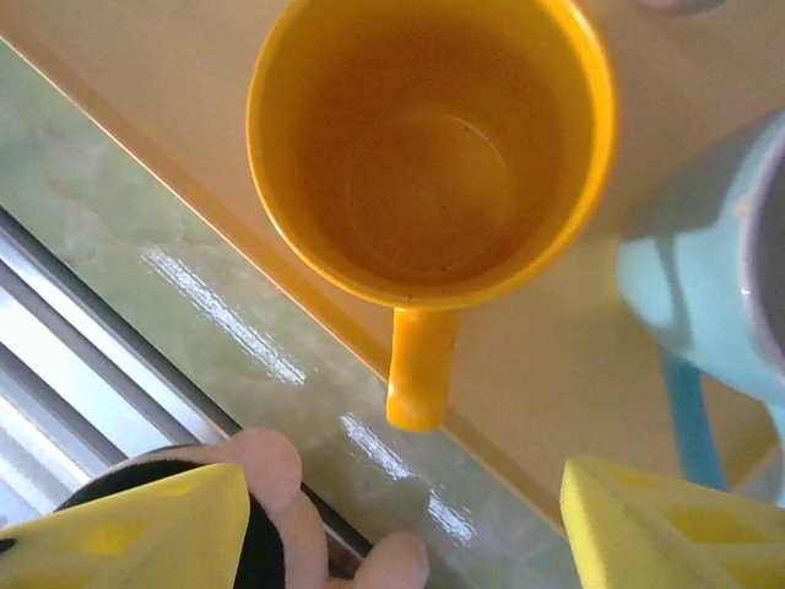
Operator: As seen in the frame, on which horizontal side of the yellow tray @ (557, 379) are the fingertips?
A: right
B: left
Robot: B: left
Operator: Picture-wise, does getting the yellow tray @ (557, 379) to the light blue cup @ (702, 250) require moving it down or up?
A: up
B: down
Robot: A: up
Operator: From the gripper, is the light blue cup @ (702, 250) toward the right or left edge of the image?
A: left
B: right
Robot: B: right
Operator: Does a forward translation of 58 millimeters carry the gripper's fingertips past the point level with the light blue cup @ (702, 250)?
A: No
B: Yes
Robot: B: Yes
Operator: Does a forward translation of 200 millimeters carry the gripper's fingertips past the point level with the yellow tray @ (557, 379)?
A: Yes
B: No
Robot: A: Yes
